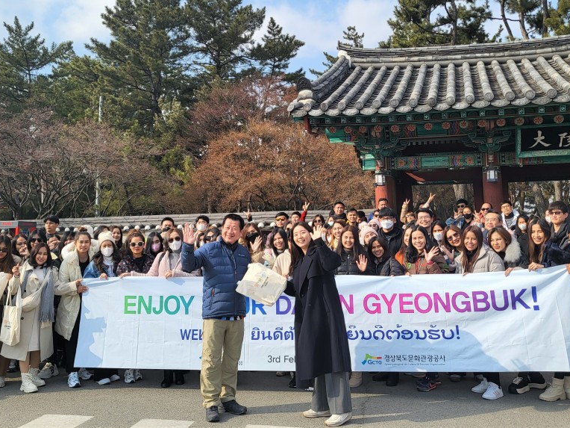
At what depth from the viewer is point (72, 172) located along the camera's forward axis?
838 inches

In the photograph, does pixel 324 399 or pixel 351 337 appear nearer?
pixel 324 399

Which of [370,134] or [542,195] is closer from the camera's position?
[370,134]

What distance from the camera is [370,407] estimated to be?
4668 millimetres

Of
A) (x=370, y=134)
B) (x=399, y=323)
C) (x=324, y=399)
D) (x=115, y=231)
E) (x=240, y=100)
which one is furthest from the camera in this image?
(x=240, y=100)

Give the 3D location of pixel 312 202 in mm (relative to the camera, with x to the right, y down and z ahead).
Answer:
(1284, -569, 22300)

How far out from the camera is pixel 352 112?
7.83 meters

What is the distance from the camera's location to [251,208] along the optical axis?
75.4ft

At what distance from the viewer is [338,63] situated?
11005 millimetres

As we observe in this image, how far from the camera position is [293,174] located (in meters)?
21.7

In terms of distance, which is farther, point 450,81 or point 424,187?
point 424,187

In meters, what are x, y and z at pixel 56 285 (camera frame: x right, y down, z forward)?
(-2.83, 0.89, 5.65)

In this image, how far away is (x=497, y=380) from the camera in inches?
196

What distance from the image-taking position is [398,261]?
5.76 meters

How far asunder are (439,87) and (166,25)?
946 inches

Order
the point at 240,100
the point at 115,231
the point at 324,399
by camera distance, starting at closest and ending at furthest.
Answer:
1. the point at 324,399
2. the point at 115,231
3. the point at 240,100

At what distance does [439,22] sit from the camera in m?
24.6

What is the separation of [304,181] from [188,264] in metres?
17.3

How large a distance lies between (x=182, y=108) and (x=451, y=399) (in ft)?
80.8

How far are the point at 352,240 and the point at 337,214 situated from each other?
2.79 m

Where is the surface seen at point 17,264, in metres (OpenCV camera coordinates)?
(-3.27, 0.62, 5.56)

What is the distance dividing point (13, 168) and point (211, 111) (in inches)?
396

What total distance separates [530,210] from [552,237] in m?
26.2
